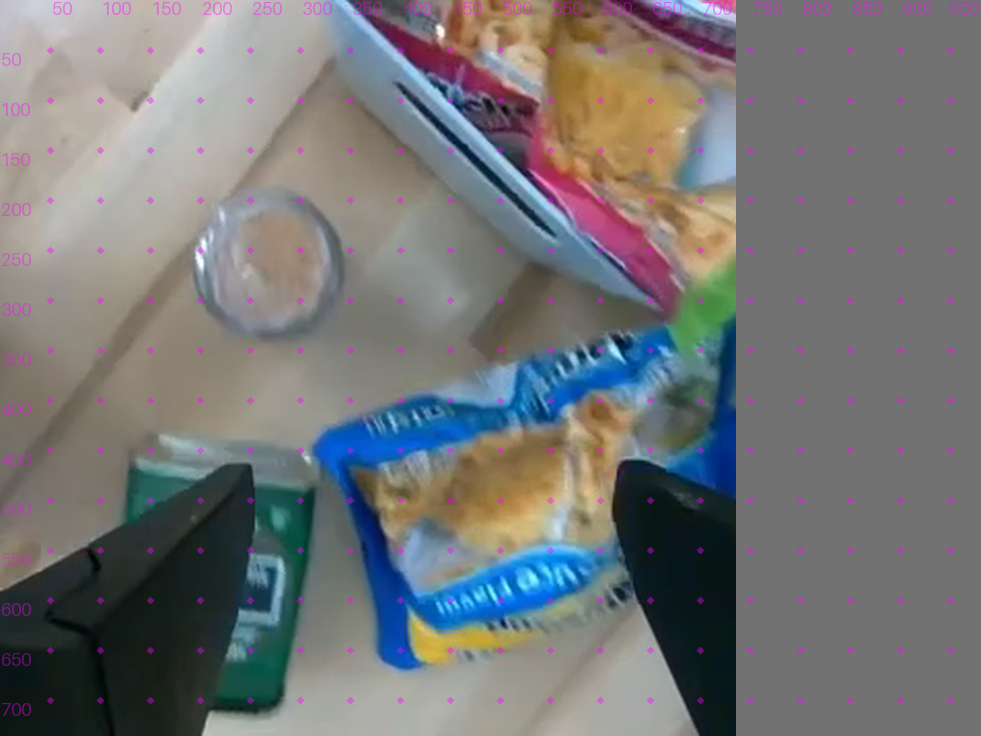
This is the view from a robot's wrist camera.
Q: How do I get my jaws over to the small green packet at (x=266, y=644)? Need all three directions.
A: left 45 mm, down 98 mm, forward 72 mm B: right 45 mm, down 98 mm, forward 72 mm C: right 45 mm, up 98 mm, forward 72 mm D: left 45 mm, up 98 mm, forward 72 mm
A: A
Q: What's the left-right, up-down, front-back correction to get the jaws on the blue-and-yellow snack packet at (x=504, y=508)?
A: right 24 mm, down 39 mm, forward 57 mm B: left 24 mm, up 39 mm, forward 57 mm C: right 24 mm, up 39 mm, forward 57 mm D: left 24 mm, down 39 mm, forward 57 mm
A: A
